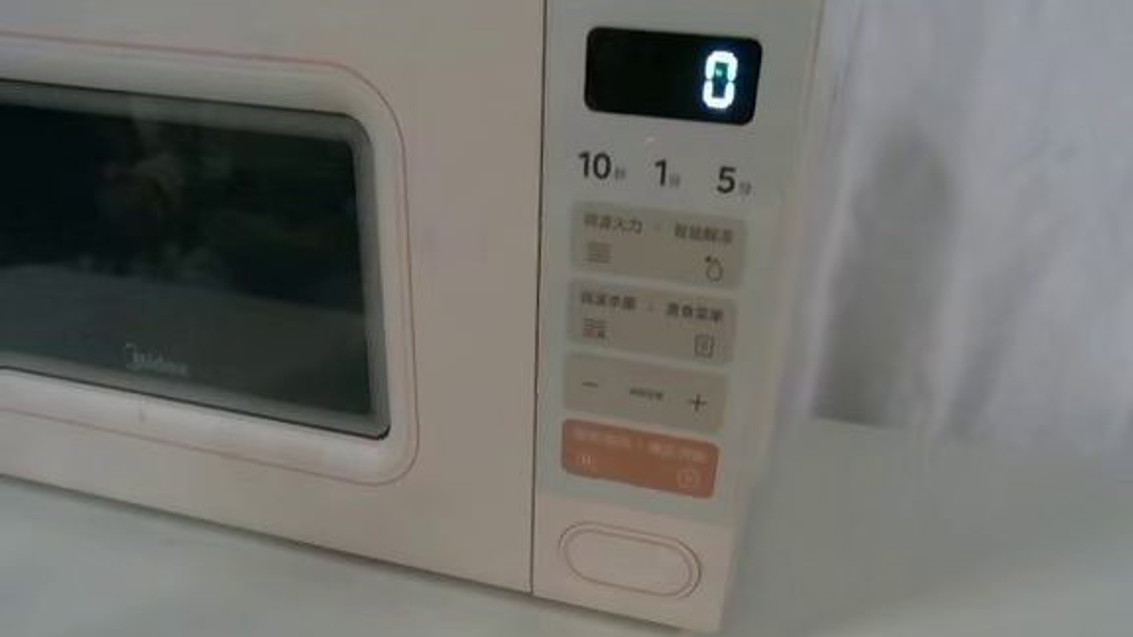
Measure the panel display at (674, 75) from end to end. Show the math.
Actual size ≈ 5.1 cm
Edges: (587, 68), (757, 83)
Apparent size = √((757 − 587)² + (83 − 68)²) = 171 px
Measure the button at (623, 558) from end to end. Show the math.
Actual size ≈ 5.6 cm
Edges: (562, 546), (699, 573)
Apparent size = √((699 − 562)² + (573 − 546)²) = 140 px
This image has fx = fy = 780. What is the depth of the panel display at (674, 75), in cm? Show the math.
Distance from the camera = focal length × actual size / apparent size = 780 × 5.1 / 171 = 23.3 cm
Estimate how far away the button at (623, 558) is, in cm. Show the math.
Distance from the camera = focal length × actual size / apparent size = 780 × 5.6 / 140 = 31.2 cm
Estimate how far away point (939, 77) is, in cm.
51.4
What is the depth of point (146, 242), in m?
0.30
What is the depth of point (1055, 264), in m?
0.55
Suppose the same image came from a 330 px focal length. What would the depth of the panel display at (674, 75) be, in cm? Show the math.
Distance from the camera = focal length × actual size / apparent size = 330 × 5.1 / 171 = 9.8 cm
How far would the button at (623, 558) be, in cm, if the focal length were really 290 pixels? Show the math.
Distance from the camera = focal length × actual size / apparent size = 290 × 5.6 / 140 = 11.6 cm
